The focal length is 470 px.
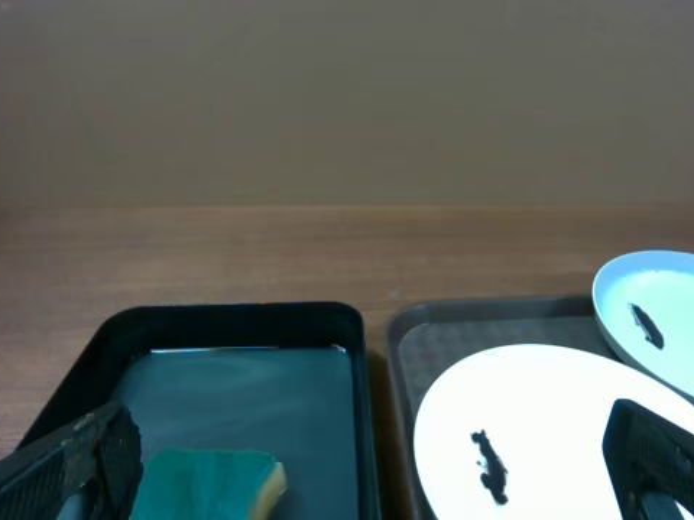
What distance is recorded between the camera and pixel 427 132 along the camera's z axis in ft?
1.84

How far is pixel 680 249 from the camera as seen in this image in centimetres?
49.2

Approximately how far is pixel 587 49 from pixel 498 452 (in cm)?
46.0

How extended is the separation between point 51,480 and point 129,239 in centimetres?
50.8

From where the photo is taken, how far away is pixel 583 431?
0.29 metres

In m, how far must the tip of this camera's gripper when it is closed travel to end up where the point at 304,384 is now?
0.25

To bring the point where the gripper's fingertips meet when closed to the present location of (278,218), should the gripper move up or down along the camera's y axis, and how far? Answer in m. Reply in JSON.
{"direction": "up", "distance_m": 0.084}

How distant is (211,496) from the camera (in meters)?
0.23

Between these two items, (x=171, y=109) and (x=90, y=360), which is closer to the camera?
(x=90, y=360)

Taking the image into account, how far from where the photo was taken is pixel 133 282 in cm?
46.0

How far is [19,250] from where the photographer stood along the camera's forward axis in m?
0.52

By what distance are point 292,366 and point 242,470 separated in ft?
0.37

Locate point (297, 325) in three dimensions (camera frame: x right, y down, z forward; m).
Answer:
(-0.037, 0.050, 0.357)

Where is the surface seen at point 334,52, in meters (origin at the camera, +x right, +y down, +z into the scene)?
(-0.013, -0.229, 0.518)

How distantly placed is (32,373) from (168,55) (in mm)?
350

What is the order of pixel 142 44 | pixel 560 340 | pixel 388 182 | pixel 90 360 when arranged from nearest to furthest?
pixel 90 360 < pixel 560 340 < pixel 142 44 < pixel 388 182

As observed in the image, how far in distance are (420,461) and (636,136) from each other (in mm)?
514

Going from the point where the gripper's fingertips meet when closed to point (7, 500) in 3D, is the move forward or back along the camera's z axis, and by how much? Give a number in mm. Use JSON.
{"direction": "back", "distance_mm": 29}

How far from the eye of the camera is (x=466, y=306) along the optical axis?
39.5cm

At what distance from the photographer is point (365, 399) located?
0.940 feet

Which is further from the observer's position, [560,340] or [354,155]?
[354,155]

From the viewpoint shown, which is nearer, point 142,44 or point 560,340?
point 560,340

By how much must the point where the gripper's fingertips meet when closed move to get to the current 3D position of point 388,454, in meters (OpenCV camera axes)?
(0.021, 0.085, 0.190)

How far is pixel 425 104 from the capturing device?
1.790 ft

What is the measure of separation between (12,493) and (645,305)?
1.443 feet

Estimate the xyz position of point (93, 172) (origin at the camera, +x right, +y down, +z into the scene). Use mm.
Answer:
(-310, -107, 589)

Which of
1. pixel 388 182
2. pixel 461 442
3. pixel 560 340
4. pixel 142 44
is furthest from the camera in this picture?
pixel 388 182
